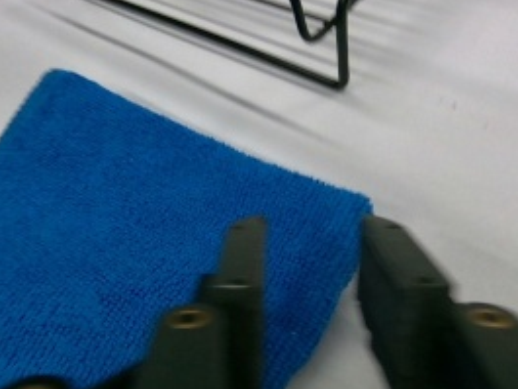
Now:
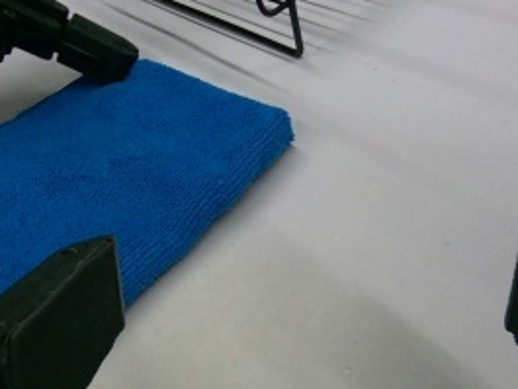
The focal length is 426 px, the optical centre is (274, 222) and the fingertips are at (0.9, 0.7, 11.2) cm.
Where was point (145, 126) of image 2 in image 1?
[143, 219]
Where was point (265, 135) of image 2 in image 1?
[347, 244]
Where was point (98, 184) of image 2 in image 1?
[89, 340]
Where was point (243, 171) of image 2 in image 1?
[324, 309]
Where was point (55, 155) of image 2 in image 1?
[8, 286]
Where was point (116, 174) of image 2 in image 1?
[116, 323]
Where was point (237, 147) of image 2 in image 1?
[305, 266]
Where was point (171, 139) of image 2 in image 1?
[190, 247]
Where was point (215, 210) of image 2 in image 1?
[289, 377]
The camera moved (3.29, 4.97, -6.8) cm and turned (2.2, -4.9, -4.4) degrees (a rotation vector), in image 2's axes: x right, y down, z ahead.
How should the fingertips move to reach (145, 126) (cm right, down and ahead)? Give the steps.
Match in image 1: (143, 219)
Lens distortion: small
Corrected for the turn = (143, 219) rotated by (-2.2, 4.9, 4.4) degrees = (182, 227)
Disparity in y = 227 - 126 = 101 px
Pixels from centre = 227 - 222 = 5 px
Depth = (focal length · move down - pixels from centre · move ahead) / disparity = (426 · 4.97 - 5 · (-6.8)) / 101 = (2117.22 - (-34)) / 101 = 2151.22 / 101 = 21.3 cm
Right of the camera = (x - centre x) · depth / focal length = (145 - 274) · 21.3 / 426 = -6.5 cm
Down from the camera = (y - centre y) · depth / focal length = (126 - 222) · 21.3 / 426 = -4.8 cm
From the fingertips = (right, down, depth) - fingertips = (-6.5, -4.8, 21.3) - (0.9, 0.7, 11.2) = (-7.4, -5.5, 10.1) cm
Between the fingers? no
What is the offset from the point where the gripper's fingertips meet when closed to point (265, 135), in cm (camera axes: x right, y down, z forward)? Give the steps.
Match in image 1: (347, 244)
Lens distortion: small
Corrected for the turn = (347, 244) rotated by (-2.2, 4.9, 4.4) degrees = (383, 268)
Disparity in y = 268 - 135 = 133 px
Pixels from centre = 268 - 222 = 46 px
Depth = (focal length · move down - pixels from centre · move ahead) / disparity = (426 · 4.97 - 46 · (-6.8)) / 133 = (2117.22 - (-312.8)) / 133 = 2430.02 / 133 = 18.3 cm
Right of the camera = (x - centre x) · depth / focal length = (265 - 274) · 18.3 / 426 = -0.4 cm
Down from the camera = (y - centre y) · depth / focal length = (135 - 222) · 18.3 / 426 = -3.7 cm
From the fingertips = (right, down, depth) - fingertips = (-0.4, -3.7, 18.3) - (0.9, 0.7, 11.2) = (-1.3, -4.4, 7.1) cm
Between the fingers? no
